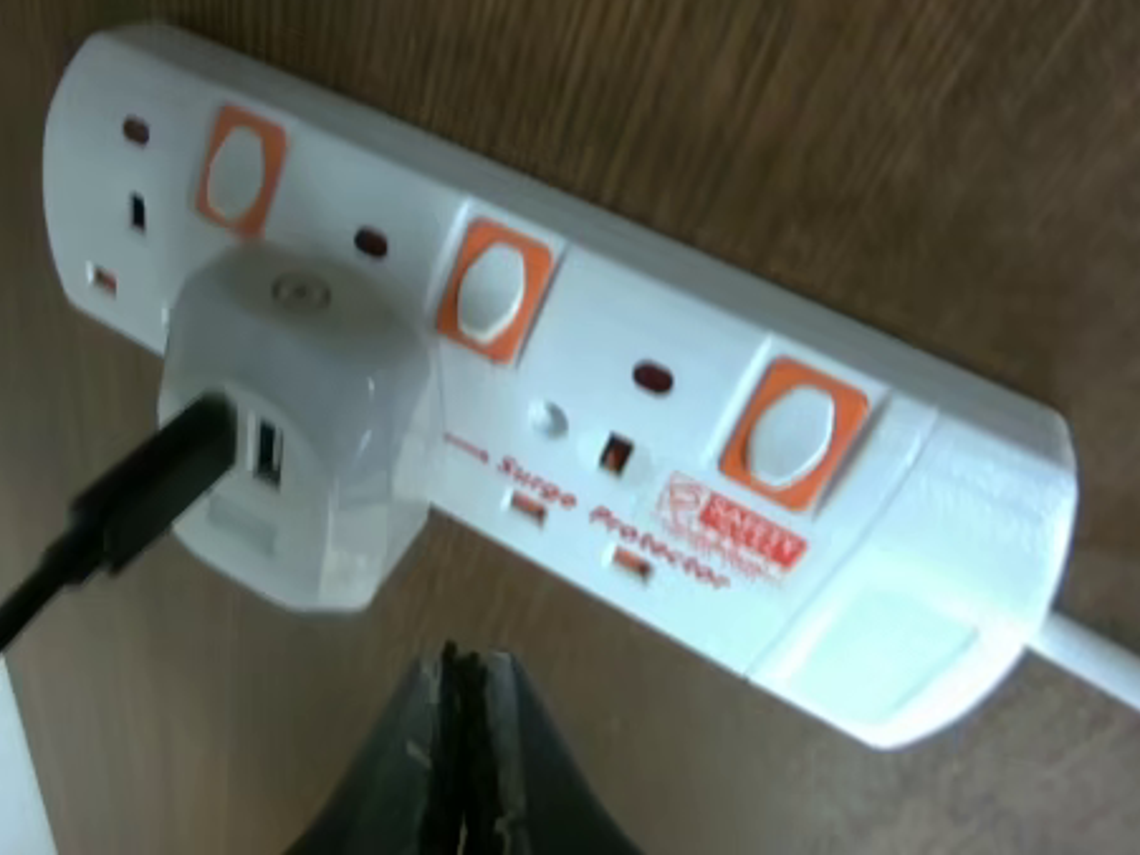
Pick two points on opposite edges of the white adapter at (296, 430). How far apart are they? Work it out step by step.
Actual size ≈ 6.5 cm
Edge pixels: (273, 600), (321, 260)
Apparent size = √((321 − 273)² + (600 − 260)²) = 343 px
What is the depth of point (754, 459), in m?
0.132
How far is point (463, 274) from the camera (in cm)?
14.3
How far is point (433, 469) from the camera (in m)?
0.158
